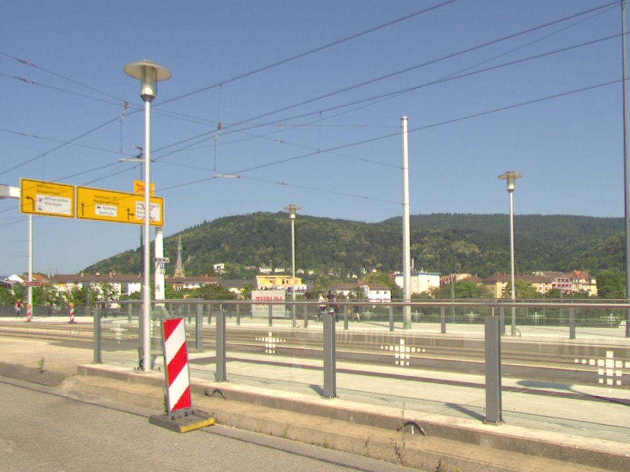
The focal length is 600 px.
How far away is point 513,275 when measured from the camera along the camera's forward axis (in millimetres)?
16314

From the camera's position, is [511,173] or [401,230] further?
[401,230]

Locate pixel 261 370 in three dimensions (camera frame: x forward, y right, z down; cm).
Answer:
(888, -77, 192)

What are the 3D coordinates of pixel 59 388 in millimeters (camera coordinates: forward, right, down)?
(9916, -4064, 2386)

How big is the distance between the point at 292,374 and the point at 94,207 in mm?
34376

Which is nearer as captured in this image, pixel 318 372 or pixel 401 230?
pixel 318 372

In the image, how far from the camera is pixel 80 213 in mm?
39141

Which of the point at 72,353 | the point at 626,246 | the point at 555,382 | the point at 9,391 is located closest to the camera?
the point at 555,382

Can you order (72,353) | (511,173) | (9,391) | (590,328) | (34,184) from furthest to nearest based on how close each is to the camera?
(34,184) > (590,328) > (511,173) > (72,353) > (9,391)

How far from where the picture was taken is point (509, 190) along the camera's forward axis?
54.3 ft

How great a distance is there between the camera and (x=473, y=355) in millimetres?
12408

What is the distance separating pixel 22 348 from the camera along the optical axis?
16.4 meters

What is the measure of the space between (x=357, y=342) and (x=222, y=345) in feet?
30.2

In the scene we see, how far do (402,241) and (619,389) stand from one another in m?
20.2

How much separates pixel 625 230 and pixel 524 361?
40.1 feet

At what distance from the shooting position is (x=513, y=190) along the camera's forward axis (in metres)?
16.7

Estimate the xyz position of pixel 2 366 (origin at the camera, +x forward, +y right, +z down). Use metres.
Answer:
(12.25, -6.07, 2.50)

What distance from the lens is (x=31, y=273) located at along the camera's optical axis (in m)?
57.9

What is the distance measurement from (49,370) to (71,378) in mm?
1556

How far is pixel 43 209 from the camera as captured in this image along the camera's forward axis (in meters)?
37.5

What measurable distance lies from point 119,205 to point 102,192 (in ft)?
4.19

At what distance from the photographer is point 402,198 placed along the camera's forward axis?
28.1m

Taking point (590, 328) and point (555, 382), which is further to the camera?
point (590, 328)
